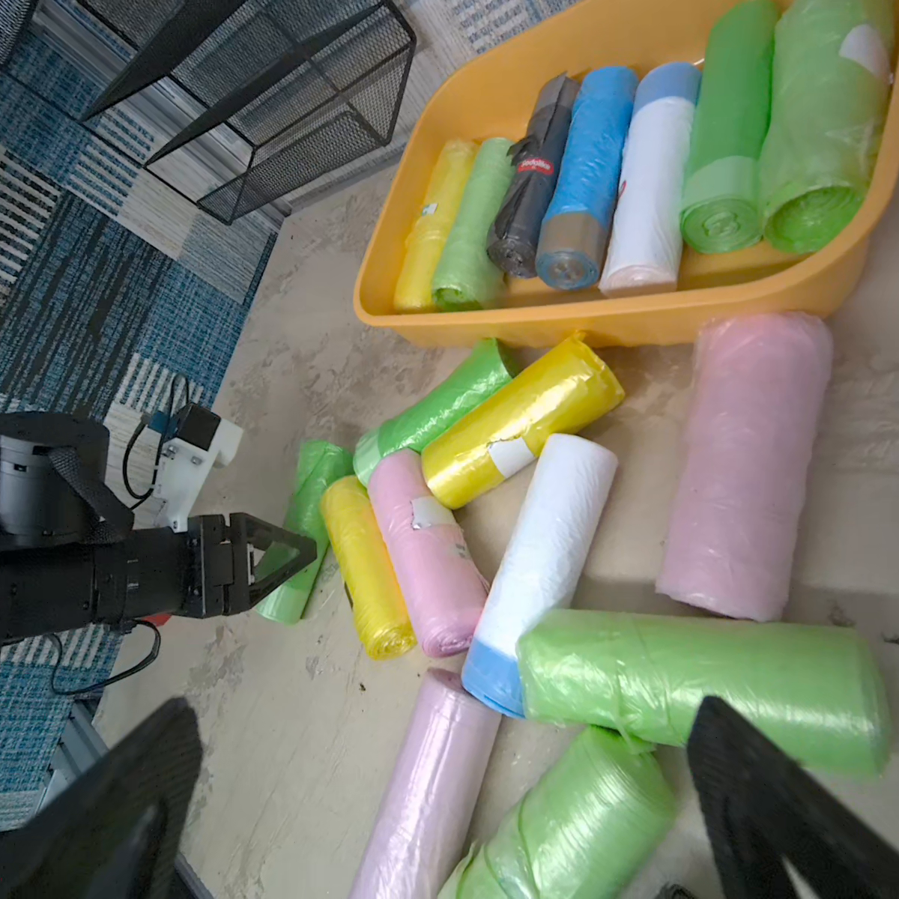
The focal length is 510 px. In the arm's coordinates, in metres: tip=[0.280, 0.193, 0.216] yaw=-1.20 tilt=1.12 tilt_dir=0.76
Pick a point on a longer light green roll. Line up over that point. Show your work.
Longer light green roll: pixel (717, 198)
Going straight down, the gripper lands at: (711, 750)
Error right in the picture ~ 0.075 m
Error up in the picture ~ 0.245 m
Picture right, in the arm's axes = (cos(yaw), sin(yaw)) = (cos(-1.20), sin(-1.20)) = (0.362, -0.932)
Picture up, in the arm's axes = (-sin(yaw), cos(yaw)) = (0.932, 0.362)
Move = error right * picture right + error up * picture up = 0.075 * (0.362, -0.932) + 0.245 * (0.932, 0.362) = (0.255, 0.019) m
New position = tip + move = (0.280, 0.193) + (0.255, 0.019) = (0.535, 0.212) m
Distance to move = sqrt(0.255**2 + 0.019**2) = 0.256 m
Lined up before moving (within 0.02 m)? 0.256 >= 0.02, so no
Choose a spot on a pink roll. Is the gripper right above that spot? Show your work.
Pink roll: pixel (762, 357)
Going straight down, the gripper lands at: (711, 750)
Error right in the picture ~ 0.070 m
Error up in the picture ~ 0.149 m
Picture right, in the arm's axes = (cos(yaw), sin(yaw)) = (cos(-1.20), sin(-1.20)) = (0.362, -0.932)
Picture up, in the arm's axes = (-sin(yaw), cos(yaw)) = (0.932, 0.362)
Move = error right * picture right + error up * picture up = 0.070 * (0.362, -0.932) + 0.149 * (0.932, 0.362) = (0.164, -0.011) m
New position = tip + move = (0.280, 0.193) + (0.164, -0.011) = (0.444, 0.182) m
Distance to move = sqrt(0.164**2 + (-0.011)**2) = 0.164 m
Lined up (within 0.02 m)? 0.164 >= 0.02, so no
